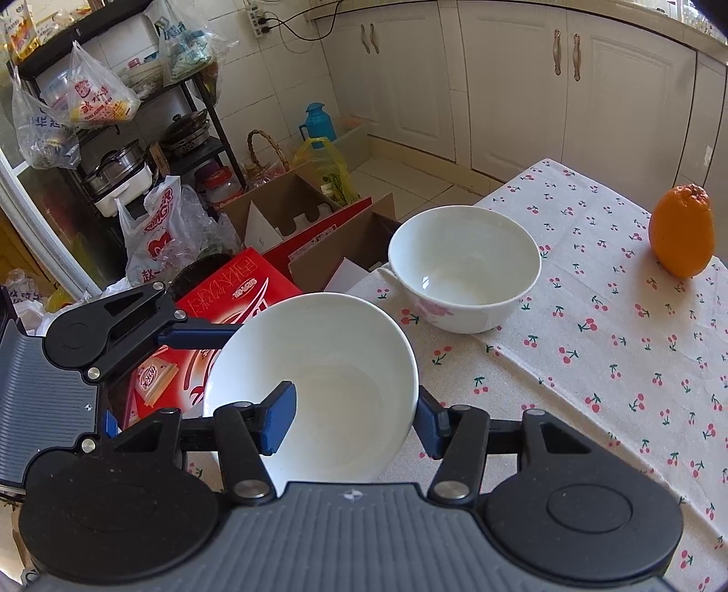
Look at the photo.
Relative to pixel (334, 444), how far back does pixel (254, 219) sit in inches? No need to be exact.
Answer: 29 inches.
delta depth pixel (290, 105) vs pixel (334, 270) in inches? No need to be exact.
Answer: 28 inches.
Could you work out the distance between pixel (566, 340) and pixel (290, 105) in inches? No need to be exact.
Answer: 66 inches.
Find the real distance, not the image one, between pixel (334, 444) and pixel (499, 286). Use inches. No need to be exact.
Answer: 7 inches.
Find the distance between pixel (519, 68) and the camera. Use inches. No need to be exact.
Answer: 28 inches.
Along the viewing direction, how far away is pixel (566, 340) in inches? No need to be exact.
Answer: 9 inches.
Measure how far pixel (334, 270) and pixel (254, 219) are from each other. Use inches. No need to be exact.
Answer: 13 inches.
